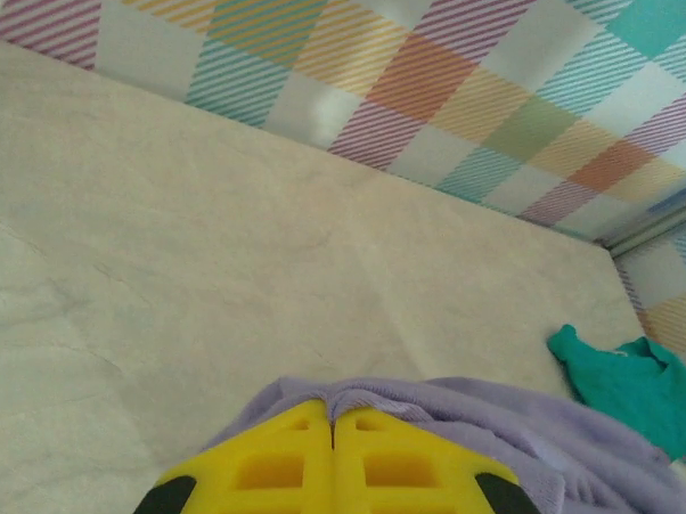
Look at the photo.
At what distance from the camera does point (460, 25) appear? Round it. Don't use digits.
Forty-three centimetres.
So how far away from us is point (495, 47) in this picture? Round it. Don't use digits.
Forty-six centimetres.
Point (1, 434) or point (229, 377): which one is nearer the camera?
Point (1, 434).
Has point (299, 179) got more than 30 centimetres of space between it and the camera?
Yes.
Point (38, 383) or point (250, 357): which one is nearer the camera?
Point (38, 383).
